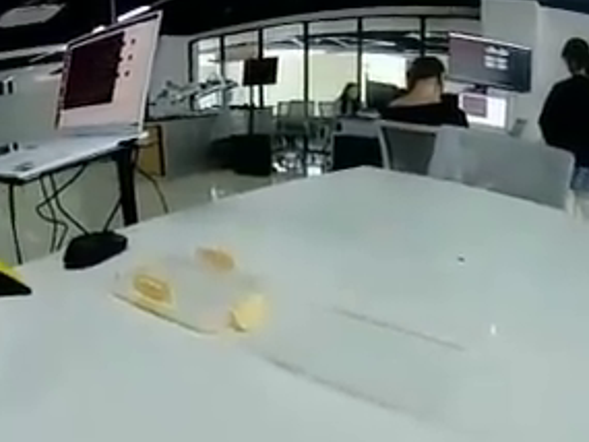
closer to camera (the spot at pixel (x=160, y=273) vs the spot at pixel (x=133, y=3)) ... spot at pixel (x=160, y=273)
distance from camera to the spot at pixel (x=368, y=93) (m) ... 4.97
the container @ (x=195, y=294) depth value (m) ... 0.46
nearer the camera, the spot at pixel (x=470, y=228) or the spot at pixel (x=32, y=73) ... spot at pixel (x=470, y=228)
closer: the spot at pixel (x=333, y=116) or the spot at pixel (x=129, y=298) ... spot at pixel (x=129, y=298)
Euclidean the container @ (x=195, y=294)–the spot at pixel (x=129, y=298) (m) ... 0.08
